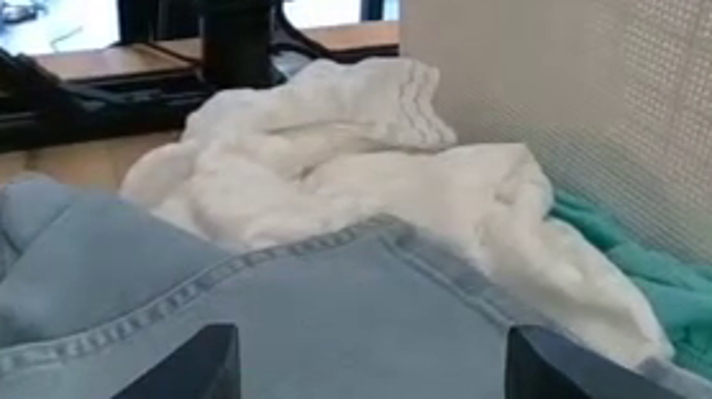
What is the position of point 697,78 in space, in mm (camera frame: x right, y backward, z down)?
(139, -350, -50)

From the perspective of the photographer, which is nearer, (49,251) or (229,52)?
(49,251)

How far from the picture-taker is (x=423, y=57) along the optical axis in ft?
1.875

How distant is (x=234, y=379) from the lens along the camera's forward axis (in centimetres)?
9.5

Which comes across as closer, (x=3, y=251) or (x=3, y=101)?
(x=3, y=251)

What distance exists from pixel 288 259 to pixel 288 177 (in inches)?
3.27

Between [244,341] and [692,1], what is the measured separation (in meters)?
0.222

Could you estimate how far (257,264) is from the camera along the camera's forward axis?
1.132 ft

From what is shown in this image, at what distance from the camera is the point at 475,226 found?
0.379 m

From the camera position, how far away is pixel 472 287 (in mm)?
349

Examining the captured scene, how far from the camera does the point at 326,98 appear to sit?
1.587ft

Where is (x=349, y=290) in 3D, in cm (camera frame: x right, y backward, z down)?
(-0.3, -34.0, 3.7)

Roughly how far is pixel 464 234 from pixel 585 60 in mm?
111

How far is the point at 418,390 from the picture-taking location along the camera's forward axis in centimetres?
29.8

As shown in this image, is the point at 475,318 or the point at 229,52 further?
the point at 229,52

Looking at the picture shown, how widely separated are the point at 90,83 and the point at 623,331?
0.487m

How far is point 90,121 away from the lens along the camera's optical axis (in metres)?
0.618

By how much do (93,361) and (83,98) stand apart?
14.01 inches

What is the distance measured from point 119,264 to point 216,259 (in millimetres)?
42

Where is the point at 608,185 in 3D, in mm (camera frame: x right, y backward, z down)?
(125, -423, -7)

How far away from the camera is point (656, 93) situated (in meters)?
0.374
